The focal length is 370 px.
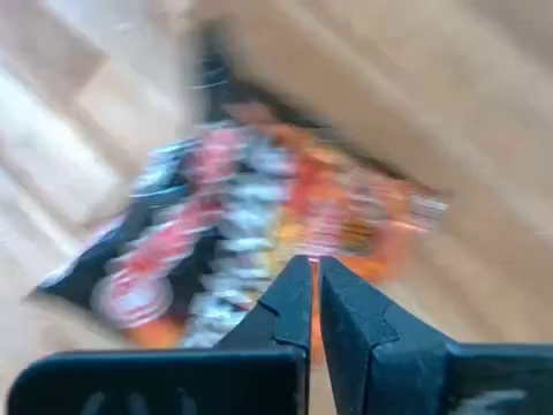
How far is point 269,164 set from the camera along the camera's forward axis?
18.8 cm

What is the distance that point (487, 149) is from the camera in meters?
0.17

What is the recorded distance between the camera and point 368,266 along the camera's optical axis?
0.601ft

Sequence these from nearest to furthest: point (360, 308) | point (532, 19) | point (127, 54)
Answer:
point (360, 308) < point (532, 19) < point (127, 54)

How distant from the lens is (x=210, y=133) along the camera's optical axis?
0.19 metres

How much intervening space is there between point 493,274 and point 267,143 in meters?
0.13

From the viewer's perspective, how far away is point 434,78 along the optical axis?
17.7cm

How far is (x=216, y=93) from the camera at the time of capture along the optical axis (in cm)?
19.2

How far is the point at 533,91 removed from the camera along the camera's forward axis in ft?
0.56

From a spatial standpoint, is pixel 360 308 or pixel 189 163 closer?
pixel 360 308

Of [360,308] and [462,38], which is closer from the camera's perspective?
[360,308]

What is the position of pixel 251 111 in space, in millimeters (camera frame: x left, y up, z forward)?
(12, 49, 189)

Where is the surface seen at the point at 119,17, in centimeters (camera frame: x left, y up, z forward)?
(8.3, 10.0, 19.7)

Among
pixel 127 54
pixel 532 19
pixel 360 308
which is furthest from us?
pixel 127 54

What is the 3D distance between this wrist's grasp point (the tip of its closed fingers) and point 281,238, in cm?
7.9

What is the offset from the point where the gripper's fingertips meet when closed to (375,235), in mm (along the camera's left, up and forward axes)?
(-36, 5, 73)

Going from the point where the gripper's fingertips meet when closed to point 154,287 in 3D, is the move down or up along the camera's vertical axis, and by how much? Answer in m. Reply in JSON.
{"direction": "down", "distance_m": 0.024}

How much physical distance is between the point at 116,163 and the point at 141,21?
0.248 ft

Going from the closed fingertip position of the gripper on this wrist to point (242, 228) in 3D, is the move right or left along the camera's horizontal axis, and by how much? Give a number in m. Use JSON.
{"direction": "left", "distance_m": 0.030}

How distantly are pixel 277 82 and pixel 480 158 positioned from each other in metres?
0.11

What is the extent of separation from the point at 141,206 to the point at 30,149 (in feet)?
0.24

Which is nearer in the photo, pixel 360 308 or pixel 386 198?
pixel 360 308

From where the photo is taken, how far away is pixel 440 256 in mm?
179

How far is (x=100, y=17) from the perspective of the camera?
199 mm

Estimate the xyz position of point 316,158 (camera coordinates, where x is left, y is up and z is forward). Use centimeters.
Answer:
(-2.0, 2.4, 18.5)

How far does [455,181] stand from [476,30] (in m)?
0.07

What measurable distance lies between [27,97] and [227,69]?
4.46 inches
